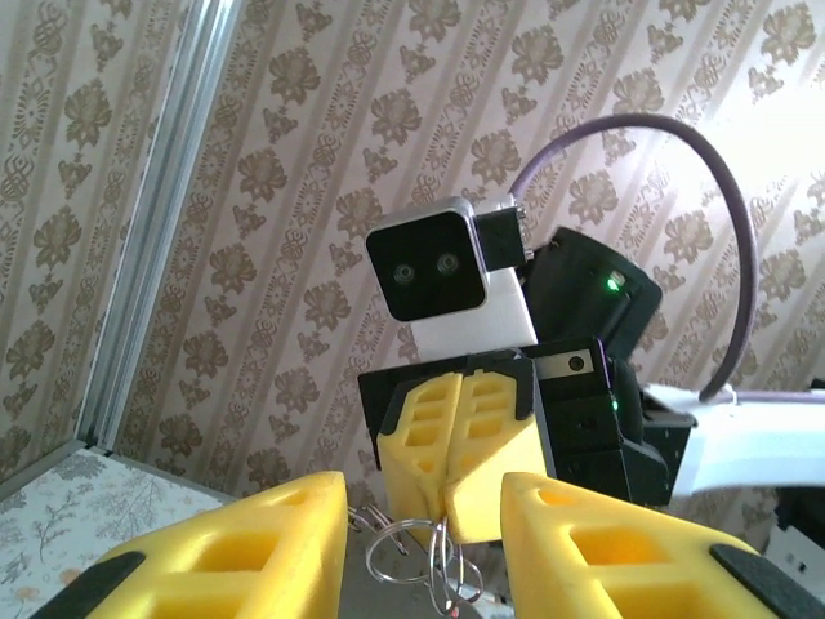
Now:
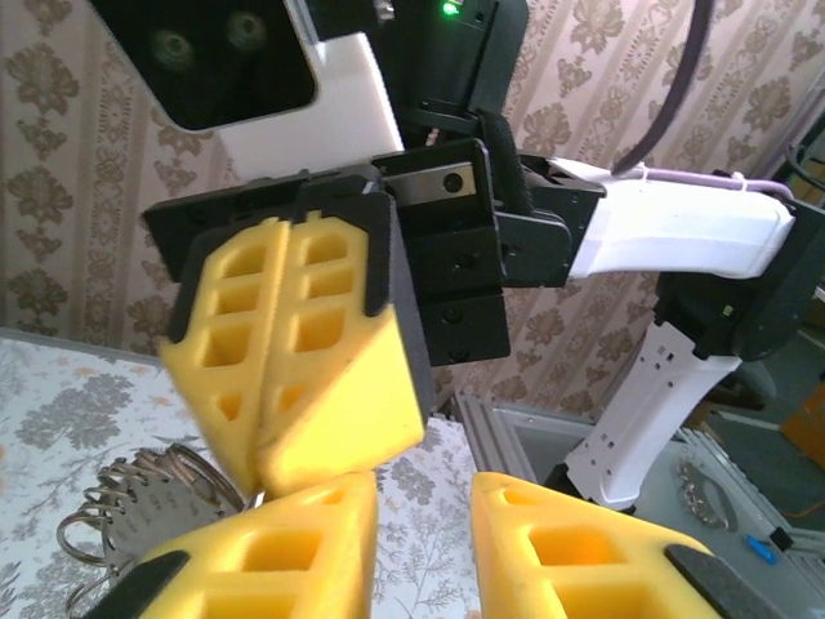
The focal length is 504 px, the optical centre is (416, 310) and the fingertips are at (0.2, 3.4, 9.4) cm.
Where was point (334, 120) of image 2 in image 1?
[491, 320]
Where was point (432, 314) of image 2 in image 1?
[561, 463]
